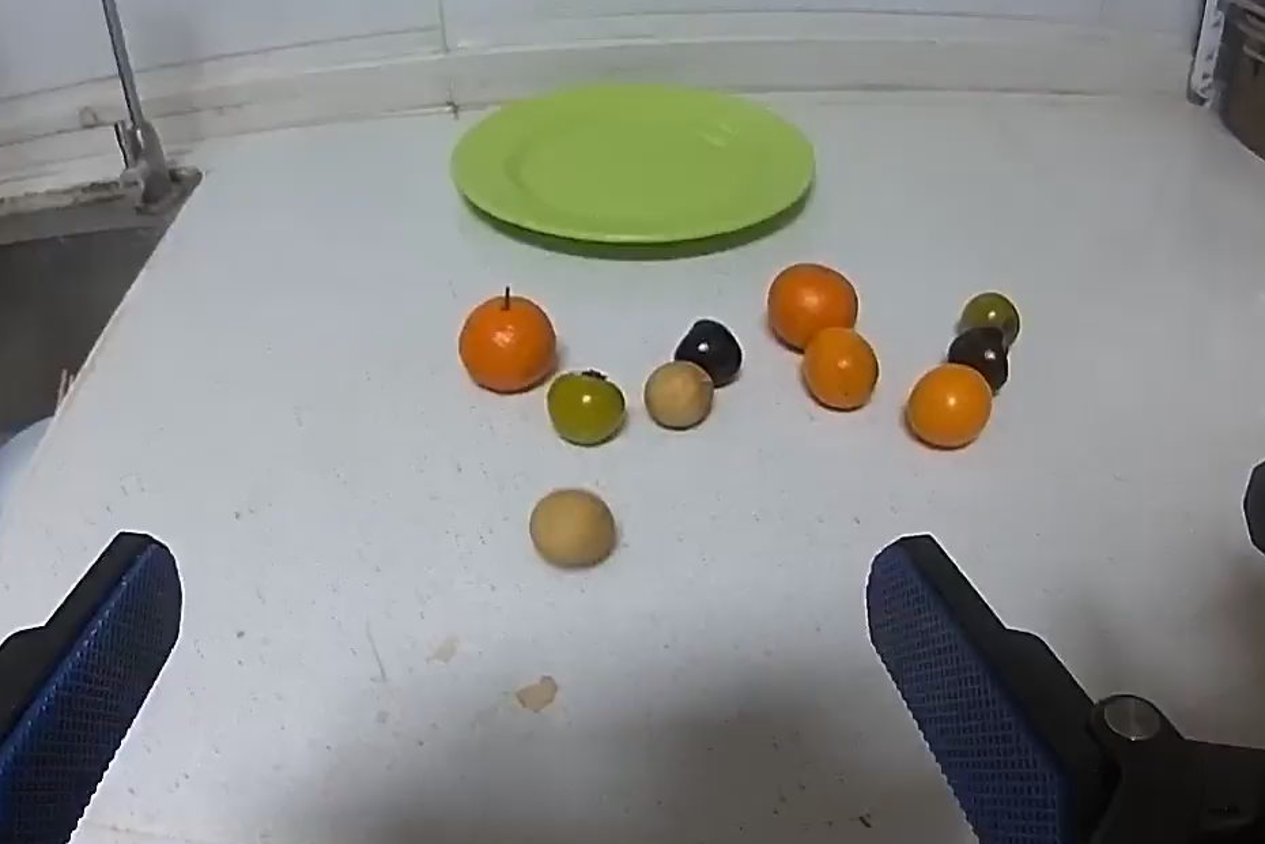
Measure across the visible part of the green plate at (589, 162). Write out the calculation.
Physical span ≈ 21.5 cm
Opposite edges: (452, 164), (812, 164)
Span in pixels = 812 - 452 = 360 px
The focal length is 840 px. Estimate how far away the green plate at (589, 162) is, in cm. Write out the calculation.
Depth = focal length · physical span / span in pixels = 840 · 21.5 / 360 = 50.2 cm
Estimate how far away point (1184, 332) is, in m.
0.339
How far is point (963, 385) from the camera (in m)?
0.289
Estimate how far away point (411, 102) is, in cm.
62.3
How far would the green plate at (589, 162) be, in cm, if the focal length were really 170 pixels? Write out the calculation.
Depth = focal length · physical span / span in pixels = 170 · 21.5 / 360 = 10.2 cm
